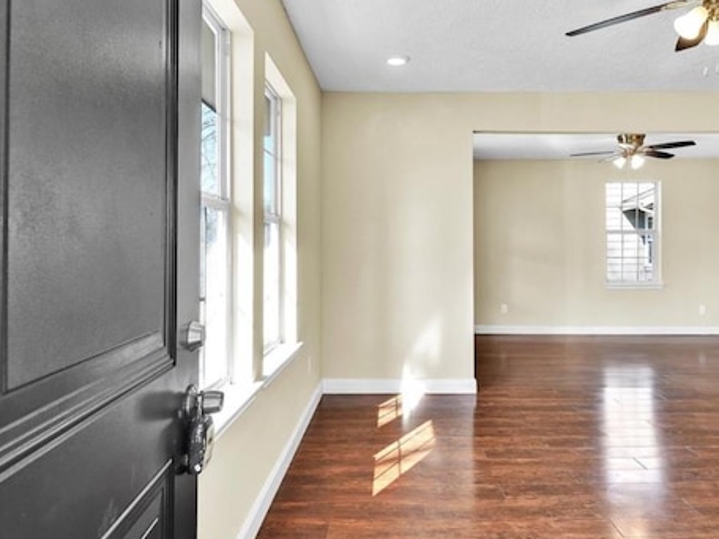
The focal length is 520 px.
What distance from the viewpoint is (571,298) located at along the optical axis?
7527 millimetres

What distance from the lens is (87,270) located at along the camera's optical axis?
0.60 m

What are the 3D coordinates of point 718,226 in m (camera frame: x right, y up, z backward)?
(5.26, 0.64, -7.37)

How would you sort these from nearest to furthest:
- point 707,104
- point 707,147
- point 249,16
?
1. point 249,16
2. point 707,104
3. point 707,147

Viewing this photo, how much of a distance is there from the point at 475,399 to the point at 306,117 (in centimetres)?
261

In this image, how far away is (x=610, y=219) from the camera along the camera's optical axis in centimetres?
757

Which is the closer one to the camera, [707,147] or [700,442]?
[700,442]

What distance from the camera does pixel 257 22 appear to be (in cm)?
240

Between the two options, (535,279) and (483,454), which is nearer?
(483,454)

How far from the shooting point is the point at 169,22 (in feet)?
2.64

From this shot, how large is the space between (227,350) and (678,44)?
112 inches

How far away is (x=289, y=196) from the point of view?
3459 mm

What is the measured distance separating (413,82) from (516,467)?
9.59ft

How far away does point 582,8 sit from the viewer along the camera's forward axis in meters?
2.84

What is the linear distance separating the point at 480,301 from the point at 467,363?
3304mm

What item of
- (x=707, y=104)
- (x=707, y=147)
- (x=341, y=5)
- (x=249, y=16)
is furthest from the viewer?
(x=707, y=147)

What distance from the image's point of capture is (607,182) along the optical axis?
748 centimetres

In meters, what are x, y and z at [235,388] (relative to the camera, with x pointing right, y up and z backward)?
(-0.52, -0.50, -2.24)

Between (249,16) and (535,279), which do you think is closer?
(249,16)

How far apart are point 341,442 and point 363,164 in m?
2.30

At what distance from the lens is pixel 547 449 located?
317 centimetres

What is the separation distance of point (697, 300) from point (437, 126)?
18.0 ft

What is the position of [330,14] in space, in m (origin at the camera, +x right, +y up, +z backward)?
(-0.17, 1.49, -3.00)
